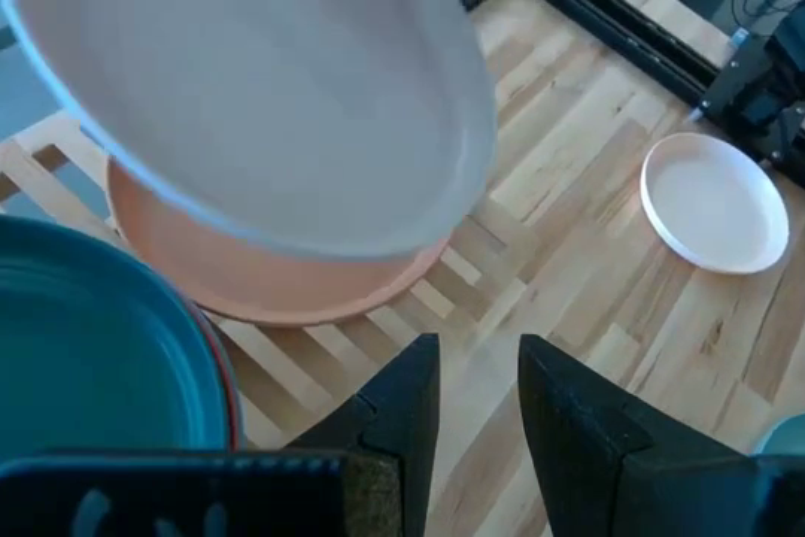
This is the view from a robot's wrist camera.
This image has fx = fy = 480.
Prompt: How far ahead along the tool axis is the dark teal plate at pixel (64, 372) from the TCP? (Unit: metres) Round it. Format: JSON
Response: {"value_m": 0.06}

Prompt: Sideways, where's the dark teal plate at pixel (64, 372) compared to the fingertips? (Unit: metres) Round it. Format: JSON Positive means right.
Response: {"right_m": -0.16}

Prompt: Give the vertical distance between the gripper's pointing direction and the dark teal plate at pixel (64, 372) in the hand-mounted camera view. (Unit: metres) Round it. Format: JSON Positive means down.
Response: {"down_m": 0.04}

